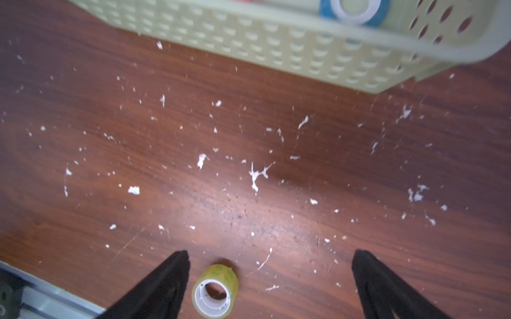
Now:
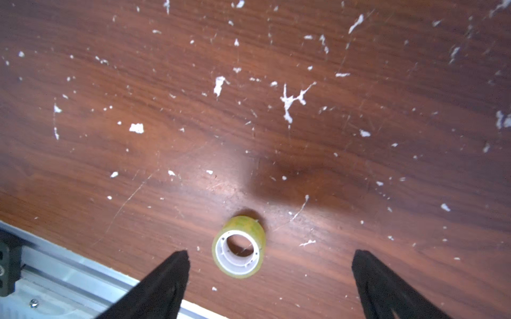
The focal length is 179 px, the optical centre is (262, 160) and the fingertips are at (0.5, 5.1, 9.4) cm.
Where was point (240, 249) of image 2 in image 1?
[217, 293]
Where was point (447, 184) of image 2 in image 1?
[378, 242]
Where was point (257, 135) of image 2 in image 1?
[231, 200]
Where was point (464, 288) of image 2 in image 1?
out of view
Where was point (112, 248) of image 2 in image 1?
[106, 290]
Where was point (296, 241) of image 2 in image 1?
[262, 286]
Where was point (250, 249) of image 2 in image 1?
[224, 293]
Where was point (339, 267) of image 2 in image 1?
[298, 309]
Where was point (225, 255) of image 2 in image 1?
[203, 300]
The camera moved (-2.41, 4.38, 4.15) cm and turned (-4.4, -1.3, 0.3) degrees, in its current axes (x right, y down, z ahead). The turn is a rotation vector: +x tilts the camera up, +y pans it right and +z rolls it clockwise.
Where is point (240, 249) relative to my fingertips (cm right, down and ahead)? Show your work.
In image 1: (217, 293)
Lens distortion: small, but non-square pixels can throw off triangulation
Estimated depth ~ 16.1 cm
Right of the camera ~ -2.0 cm
Down from the camera ~ 7.5 cm
From the fingertips = (right, down, depth) - fingertips = (-2.0, 7.5, 16.1) - (0.5, 5.1, 9.4) = (-2.5, 2.4, 6.7) cm
Between the fingers? no
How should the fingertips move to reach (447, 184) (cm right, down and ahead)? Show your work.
In image 1: (378, 242)
Lens distortion: small
Corrected for the turn = (378, 242) rotated by (4.4, 1.3, -0.3) degrees = (380, 226)
Disparity in x = 380 - 447 = -67 px
Pixels from centre = 380 - 262 = 118 px
Depth = (focal length * move right - pixels from centre * move ahead) / disparity = (179 * (-2.41) - 118 * 4.15) / (-67) = (-431.39 - 489.7) / (-67) = -921.09 / (-67) = 13.7 cm
Right of the camera = (x - centre x) * depth / focal length = (447 - 262) * 13.7 / 179 = 14.2 cm
Down from the camera = (y - centre y) * depth / focal length = (184 - 160) * 13.7 / 179 = 1.8 cm
From the fingertips = (right, down, depth) - fingertips = (14.2, 1.8, 13.7) - (0.5, 5.1, 9.4) = (13.7, -3.3, 4.3) cm
Between the fingers? no
